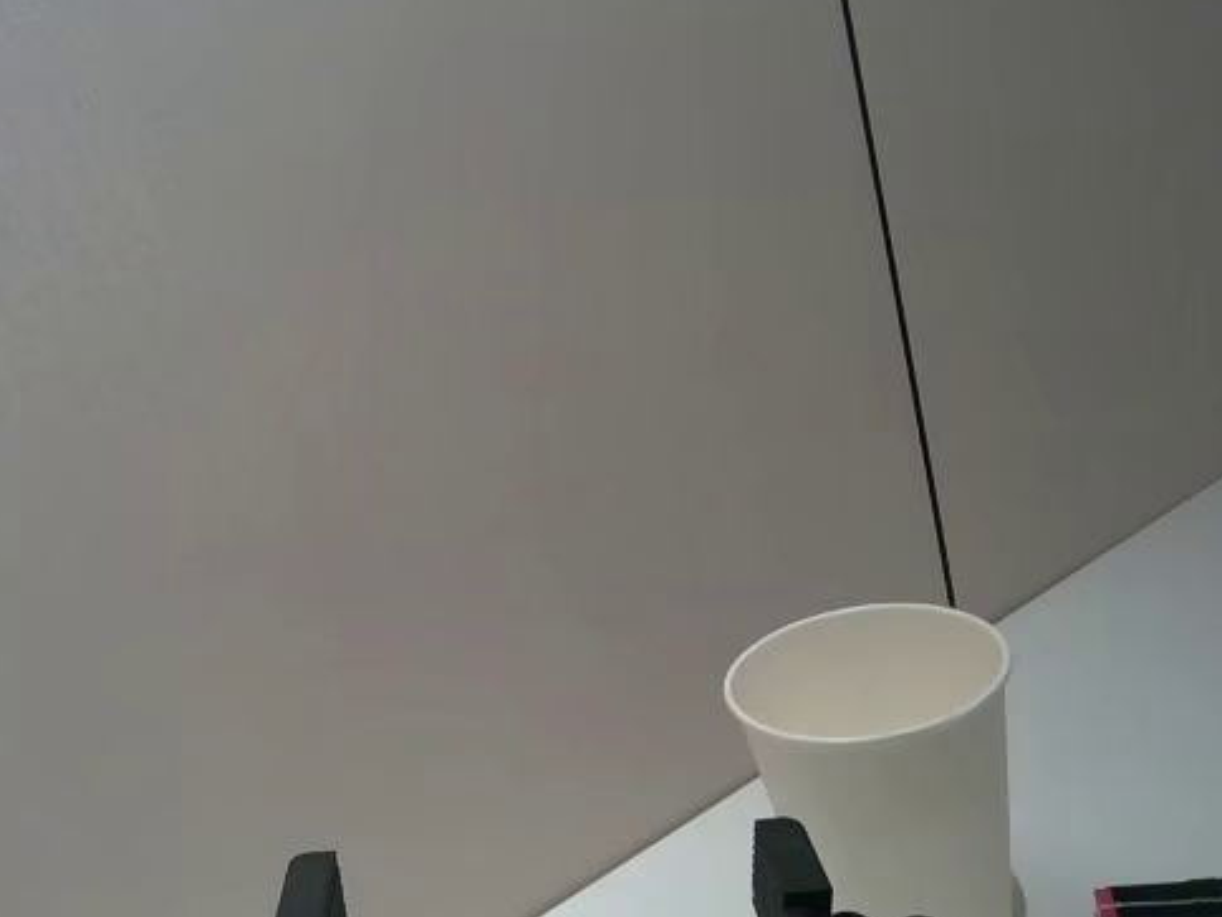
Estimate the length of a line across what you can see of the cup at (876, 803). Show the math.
Physical span ≈ 7.2 cm
Endpoints: (774, 809), (1009, 797)
Span in pixels = √((1009 − 774)² + (809 − 797)²) = 235 px
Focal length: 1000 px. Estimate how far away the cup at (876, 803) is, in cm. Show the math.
Distance = focal length × physical span / span in pixels = 1000 × 7.2 / 235 = 30.6 cm
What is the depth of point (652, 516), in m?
0.427
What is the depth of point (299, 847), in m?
0.370
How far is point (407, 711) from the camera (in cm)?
38.4
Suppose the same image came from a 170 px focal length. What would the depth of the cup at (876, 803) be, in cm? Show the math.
Distance = focal length × physical span / span in pixels = 170 × 7.2 / 235 = 5.2 cm
